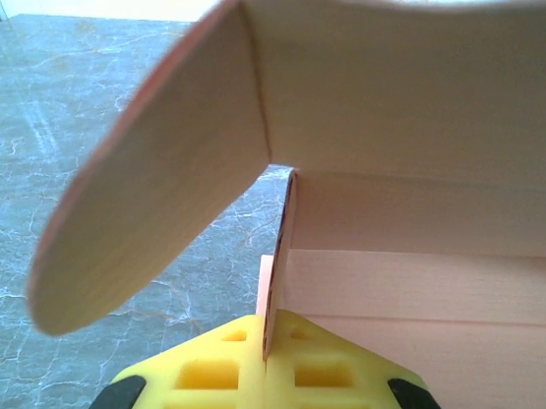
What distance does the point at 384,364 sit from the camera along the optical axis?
0.07m

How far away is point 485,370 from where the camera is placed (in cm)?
15.3

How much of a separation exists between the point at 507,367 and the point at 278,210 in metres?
0.13

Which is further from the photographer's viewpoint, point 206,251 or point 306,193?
point 206,251

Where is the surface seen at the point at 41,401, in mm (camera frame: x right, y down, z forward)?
(-90, 77, 149)

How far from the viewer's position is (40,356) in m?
0.16

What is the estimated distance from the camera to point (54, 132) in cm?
29.4

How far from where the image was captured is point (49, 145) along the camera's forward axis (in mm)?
281

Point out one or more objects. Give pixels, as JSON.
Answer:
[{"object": "paper box", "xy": [424, 254]}]

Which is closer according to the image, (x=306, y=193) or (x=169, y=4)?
(x=306, y=193)

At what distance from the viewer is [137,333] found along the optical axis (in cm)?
17.1

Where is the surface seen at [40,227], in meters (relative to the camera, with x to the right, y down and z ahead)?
(-0.134, 0.013, 0.218)

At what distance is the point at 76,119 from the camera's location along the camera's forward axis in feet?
1.01

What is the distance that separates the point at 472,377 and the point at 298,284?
0.07 metres

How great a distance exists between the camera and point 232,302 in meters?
0.18

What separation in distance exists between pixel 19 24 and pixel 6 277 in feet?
1.50

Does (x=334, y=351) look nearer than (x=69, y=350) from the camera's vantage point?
Yes

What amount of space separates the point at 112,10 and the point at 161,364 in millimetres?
571
